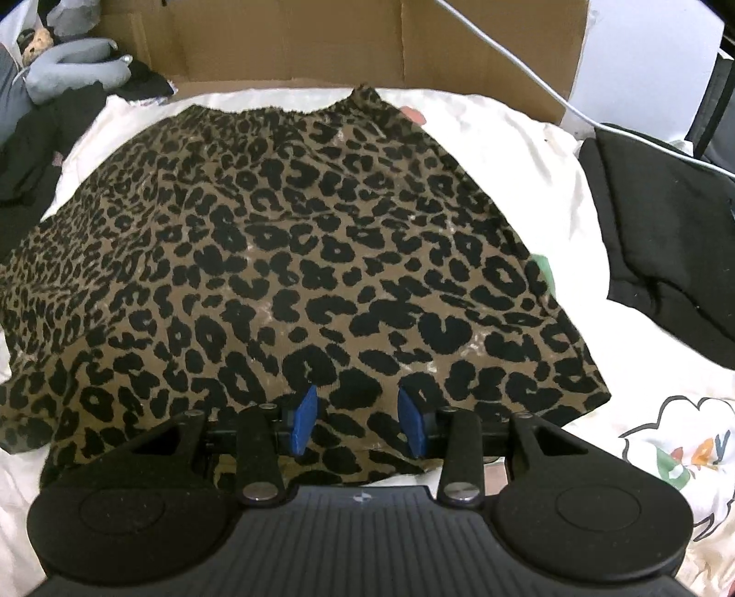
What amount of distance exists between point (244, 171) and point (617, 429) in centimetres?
36.3

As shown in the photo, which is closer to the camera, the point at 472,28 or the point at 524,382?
the point at 524,382

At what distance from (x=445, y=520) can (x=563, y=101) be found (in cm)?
47.0

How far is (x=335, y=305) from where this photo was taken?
217 millimetres

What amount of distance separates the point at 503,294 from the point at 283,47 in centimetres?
56.1

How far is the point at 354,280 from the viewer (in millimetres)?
227

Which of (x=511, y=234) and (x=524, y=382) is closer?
(x=524, y=382)

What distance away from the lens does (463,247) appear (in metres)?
0.239

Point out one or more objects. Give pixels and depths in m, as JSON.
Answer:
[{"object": "brown leopard-print fabric skirt", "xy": [293, 275], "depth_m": 0.231}, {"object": "white bedsheet", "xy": [528, 152], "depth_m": 0.309}, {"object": "brown cardboard wall", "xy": [321, 41], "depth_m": 0.423}]

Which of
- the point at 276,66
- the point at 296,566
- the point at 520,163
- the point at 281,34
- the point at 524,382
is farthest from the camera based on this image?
the point at 276,66

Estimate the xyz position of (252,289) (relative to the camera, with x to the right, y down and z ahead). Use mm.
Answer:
(-77, -15, 225)

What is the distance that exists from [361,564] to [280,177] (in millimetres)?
291

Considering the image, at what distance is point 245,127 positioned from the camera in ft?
1.047

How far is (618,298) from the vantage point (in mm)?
214

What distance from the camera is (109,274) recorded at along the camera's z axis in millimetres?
234

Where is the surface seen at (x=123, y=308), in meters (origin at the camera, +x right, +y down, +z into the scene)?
(-0.180, -0.001, 0.209)

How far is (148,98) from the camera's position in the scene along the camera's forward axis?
49.2 cm

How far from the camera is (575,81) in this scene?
1.008ft
